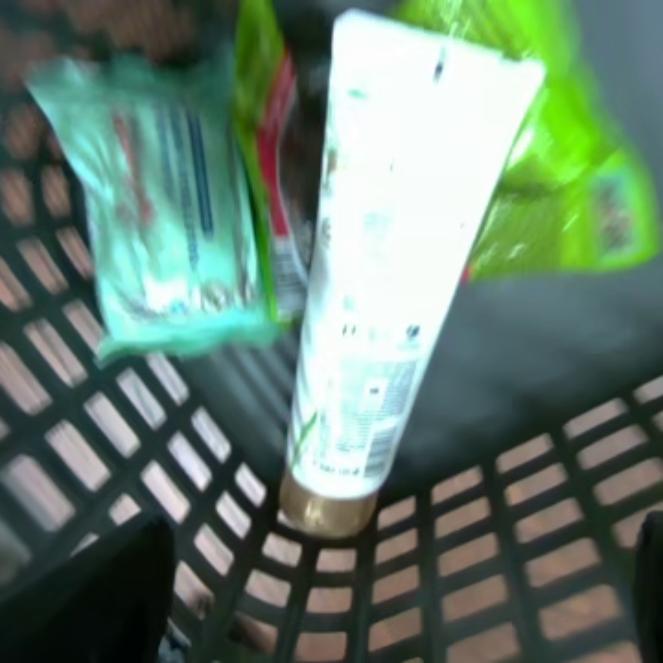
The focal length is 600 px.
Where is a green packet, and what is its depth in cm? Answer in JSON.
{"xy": [139, 116], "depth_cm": 23.1}
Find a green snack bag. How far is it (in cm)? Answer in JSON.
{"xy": [571, 220], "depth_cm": 24.5}
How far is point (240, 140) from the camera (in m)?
0.246
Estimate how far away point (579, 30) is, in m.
0.245
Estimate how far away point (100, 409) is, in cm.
23.6
